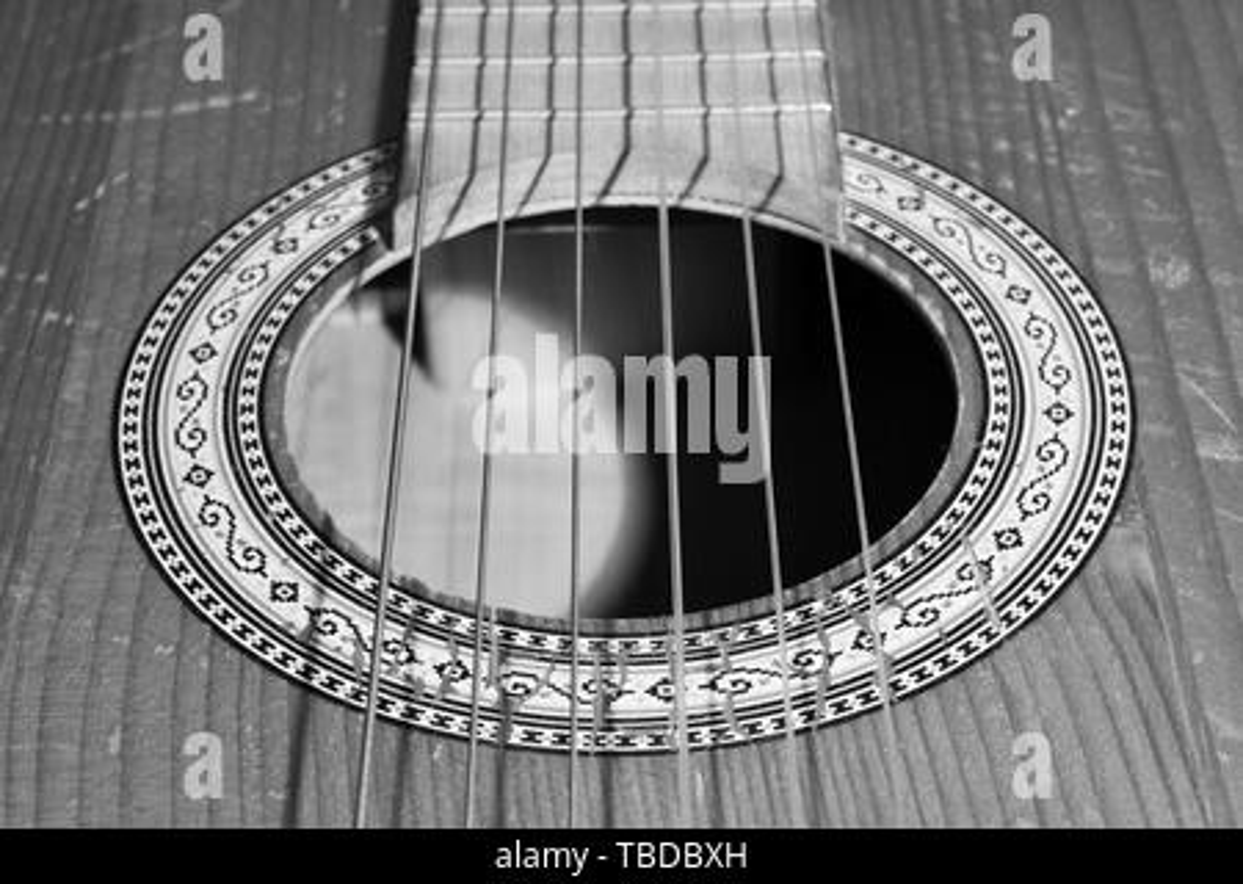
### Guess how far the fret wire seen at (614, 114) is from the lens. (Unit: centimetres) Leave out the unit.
40.4

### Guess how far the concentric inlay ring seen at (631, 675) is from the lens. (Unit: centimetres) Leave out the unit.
35.3

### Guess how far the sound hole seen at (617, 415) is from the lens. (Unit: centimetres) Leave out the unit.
44.1

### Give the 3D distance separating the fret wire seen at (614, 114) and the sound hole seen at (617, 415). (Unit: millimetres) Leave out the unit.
54

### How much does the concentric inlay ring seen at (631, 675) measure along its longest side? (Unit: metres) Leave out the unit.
0.118

